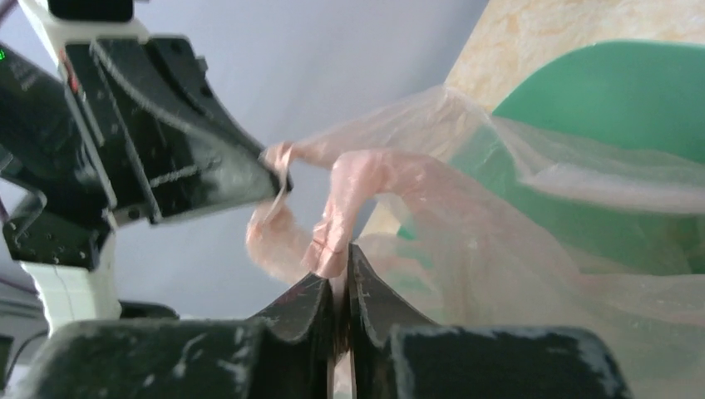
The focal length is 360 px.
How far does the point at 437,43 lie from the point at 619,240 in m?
0.611

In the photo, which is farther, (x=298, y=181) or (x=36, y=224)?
(x=298, y=181)

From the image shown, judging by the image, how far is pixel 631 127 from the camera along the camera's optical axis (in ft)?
0.710

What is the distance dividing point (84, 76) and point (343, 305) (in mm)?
175

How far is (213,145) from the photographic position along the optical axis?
0.554 ft

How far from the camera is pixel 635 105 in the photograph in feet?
0.672

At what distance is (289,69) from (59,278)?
500 millimetres

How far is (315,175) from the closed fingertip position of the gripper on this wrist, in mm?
621

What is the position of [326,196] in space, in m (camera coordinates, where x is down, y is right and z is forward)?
(-0.012, -0.058, 0.784)

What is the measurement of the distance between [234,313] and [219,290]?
71 mm

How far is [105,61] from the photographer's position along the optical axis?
175 mm

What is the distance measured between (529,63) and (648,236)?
14.83 inches

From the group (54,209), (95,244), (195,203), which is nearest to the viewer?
(195,203)

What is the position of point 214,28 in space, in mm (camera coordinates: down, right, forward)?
(-293, -233, 602)

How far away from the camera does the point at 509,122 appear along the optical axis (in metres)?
0.239

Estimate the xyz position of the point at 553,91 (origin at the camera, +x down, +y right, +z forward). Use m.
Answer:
(-0.068, 0.124, 0.221)

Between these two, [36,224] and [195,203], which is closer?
[195,203]

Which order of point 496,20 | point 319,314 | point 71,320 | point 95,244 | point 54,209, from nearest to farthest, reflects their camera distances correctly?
point 319,314 < point 54,209 < point 95,244 < point 71,320 < point 496,20

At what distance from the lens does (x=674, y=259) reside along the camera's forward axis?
0.952ft

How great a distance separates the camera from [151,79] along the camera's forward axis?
0.592ft

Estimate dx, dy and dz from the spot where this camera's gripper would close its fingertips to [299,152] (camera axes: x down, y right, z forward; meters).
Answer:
(-0.043, -0.020, 0.017)

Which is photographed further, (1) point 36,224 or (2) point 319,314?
(1) point 36,224

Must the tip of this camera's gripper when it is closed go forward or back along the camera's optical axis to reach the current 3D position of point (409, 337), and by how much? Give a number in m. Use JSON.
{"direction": "back", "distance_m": 0.116}

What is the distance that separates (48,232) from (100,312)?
0.137 m

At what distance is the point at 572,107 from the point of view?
0.224 metres

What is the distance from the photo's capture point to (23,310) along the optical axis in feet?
1.968

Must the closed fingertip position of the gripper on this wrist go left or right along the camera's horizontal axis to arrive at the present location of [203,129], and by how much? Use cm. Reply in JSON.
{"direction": "left", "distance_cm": 6.6}
